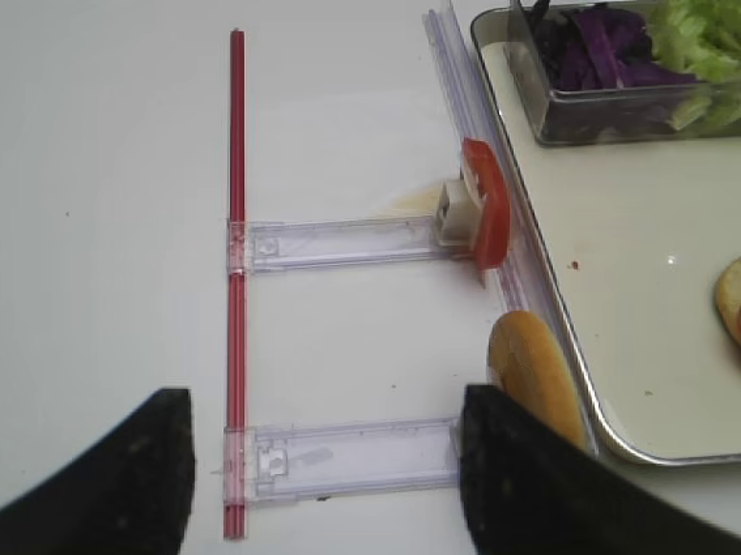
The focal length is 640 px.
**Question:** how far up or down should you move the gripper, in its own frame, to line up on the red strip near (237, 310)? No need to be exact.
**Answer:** It's 0.09 meters down in the gripper's frame.

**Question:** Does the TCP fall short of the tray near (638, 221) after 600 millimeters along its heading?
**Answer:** no

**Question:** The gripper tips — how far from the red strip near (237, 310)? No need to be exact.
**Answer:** Close to 0.27 meters.

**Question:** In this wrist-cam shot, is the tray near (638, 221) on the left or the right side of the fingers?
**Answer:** Easy: right.

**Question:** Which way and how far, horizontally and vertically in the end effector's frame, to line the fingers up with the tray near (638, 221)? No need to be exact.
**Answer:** You'd move 0.20 meters right and 0.04 meters down.

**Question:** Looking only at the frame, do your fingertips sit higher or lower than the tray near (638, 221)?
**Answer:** In the frame, the fingertips appear lower than the tray near (638, 221).

